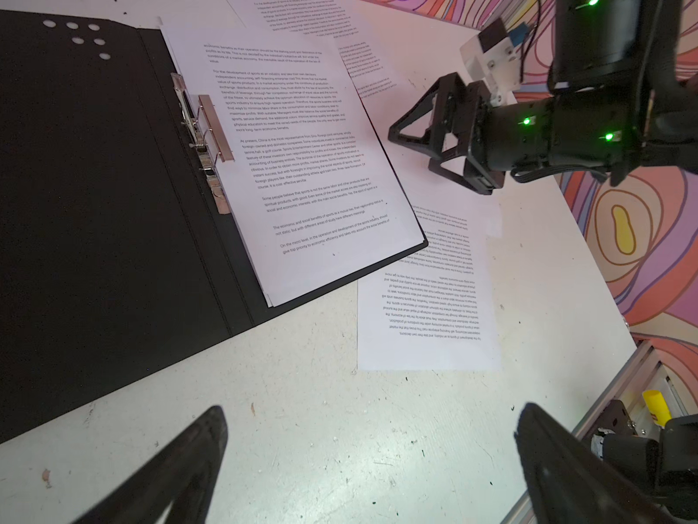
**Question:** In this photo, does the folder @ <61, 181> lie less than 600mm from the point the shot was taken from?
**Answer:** yep

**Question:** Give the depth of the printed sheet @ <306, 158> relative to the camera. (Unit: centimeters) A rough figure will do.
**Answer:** ~35cm

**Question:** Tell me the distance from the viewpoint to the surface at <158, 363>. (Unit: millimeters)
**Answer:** ~235mm

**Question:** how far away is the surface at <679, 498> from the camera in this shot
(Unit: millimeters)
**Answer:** ~300mm

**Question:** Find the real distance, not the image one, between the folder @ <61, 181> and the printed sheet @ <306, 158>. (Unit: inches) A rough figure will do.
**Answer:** ~8in

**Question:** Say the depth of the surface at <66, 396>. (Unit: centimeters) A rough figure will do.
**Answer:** ~21cm

